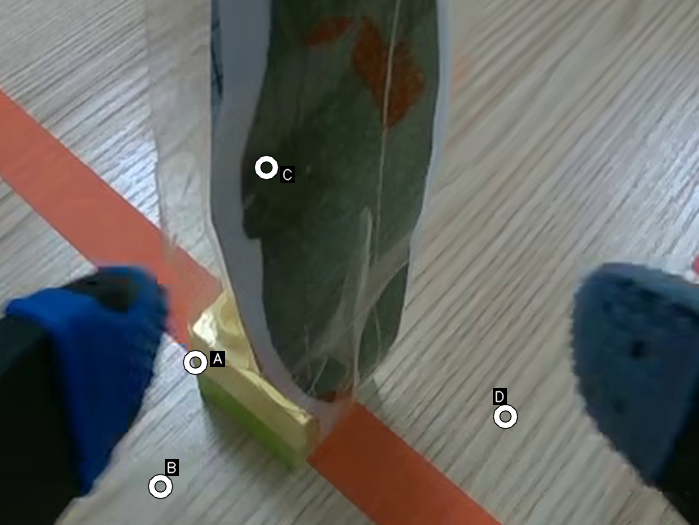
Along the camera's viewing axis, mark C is four inches out.
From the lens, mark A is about seven inches away.
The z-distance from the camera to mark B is seven inches.
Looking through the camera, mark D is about eight inches away.
